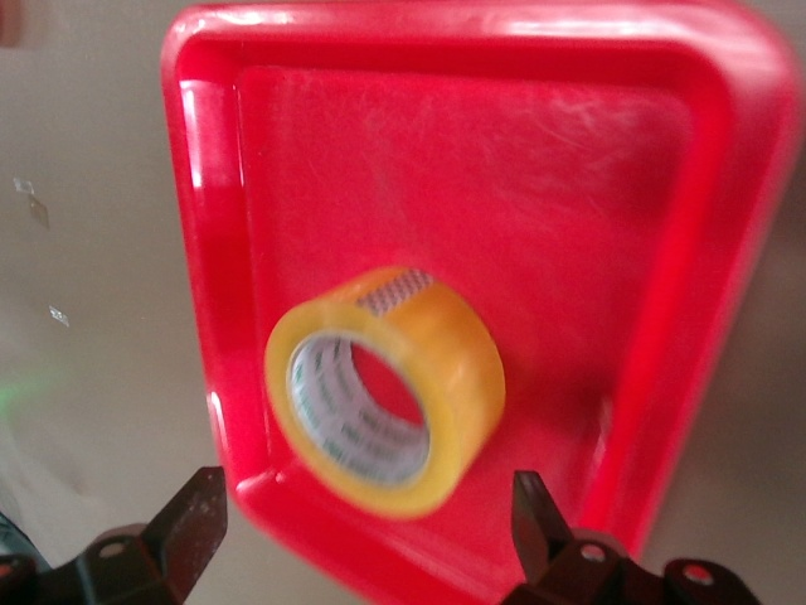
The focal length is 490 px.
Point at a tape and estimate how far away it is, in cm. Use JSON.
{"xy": [391, 465], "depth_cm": 24.9}
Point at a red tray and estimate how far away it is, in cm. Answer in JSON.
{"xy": [577, 160], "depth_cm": 18.4}
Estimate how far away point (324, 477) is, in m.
0.260
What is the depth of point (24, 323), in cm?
54.7
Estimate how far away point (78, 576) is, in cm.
9.9
